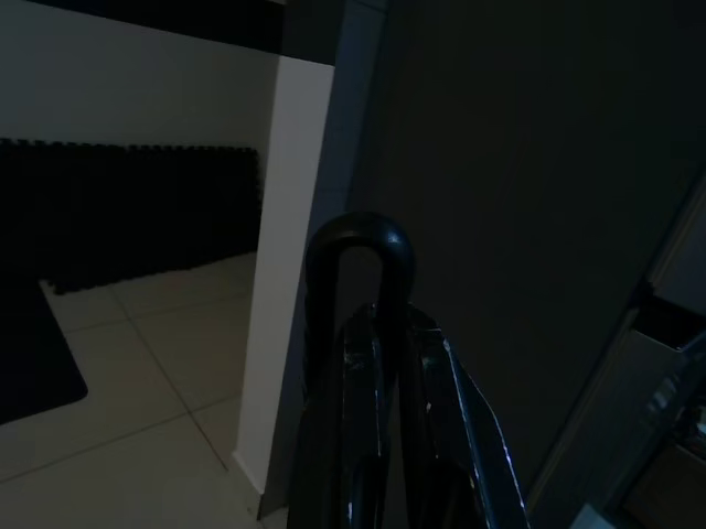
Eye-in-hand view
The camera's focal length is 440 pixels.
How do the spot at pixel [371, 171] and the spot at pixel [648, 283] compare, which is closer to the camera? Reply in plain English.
The spot at pixel [648, 283].
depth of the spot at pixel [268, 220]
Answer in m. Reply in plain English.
Close to 0.834 meters.
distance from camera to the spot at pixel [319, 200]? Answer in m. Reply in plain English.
Estimated at 0.747 meters.
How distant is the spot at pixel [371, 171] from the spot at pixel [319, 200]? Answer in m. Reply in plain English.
They're about 0.099 meters apart.
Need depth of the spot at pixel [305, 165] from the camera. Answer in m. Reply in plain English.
The depth is 0.744 meters.
